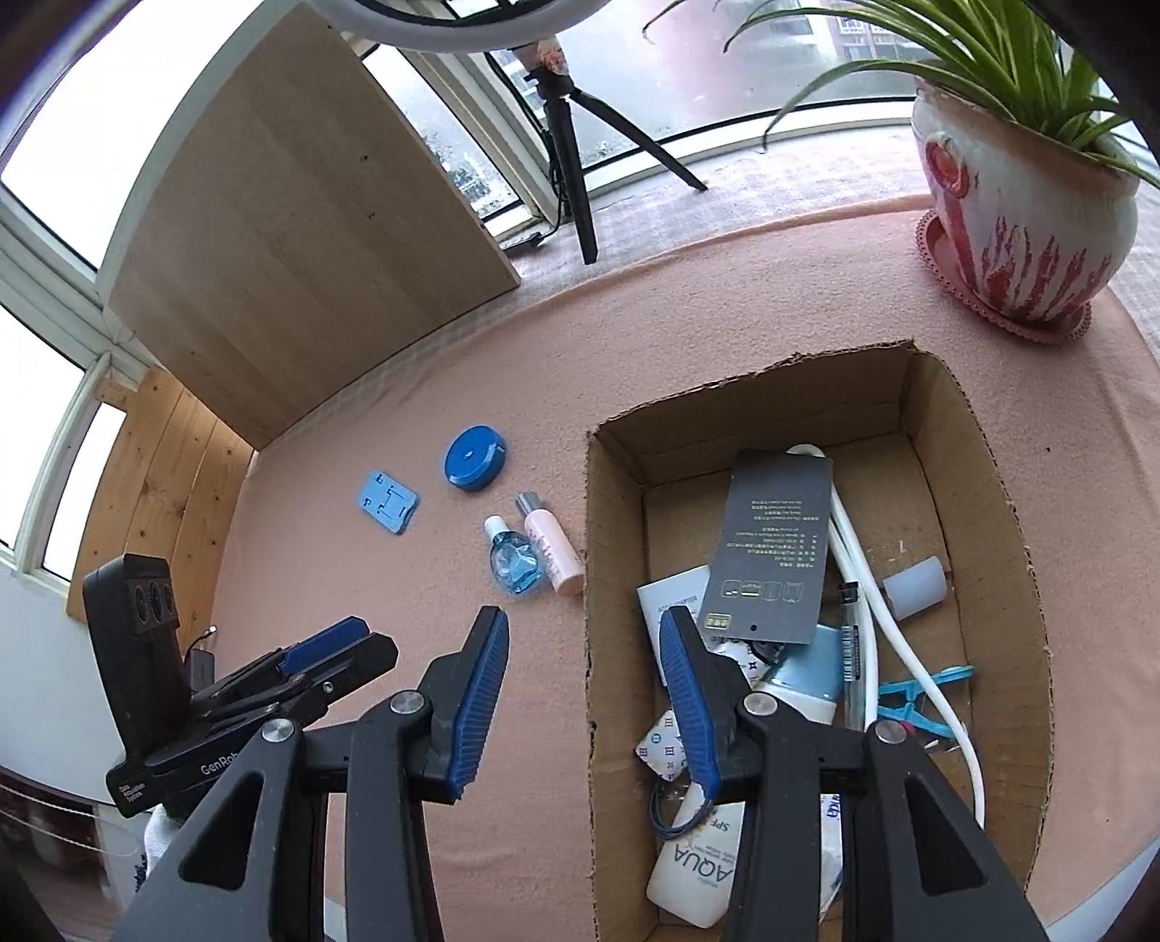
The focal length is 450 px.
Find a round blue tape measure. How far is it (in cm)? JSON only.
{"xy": [475, 459], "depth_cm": 31.3}
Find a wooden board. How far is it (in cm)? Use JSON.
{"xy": [291, 232], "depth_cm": 33.5}
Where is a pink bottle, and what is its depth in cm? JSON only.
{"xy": [553, 545], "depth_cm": 24.6}
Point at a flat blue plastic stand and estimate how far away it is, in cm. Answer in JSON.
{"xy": [388, 502], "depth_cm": 35.6}
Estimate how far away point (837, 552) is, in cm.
16.7
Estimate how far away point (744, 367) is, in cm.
25.6
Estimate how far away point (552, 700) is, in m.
0.230
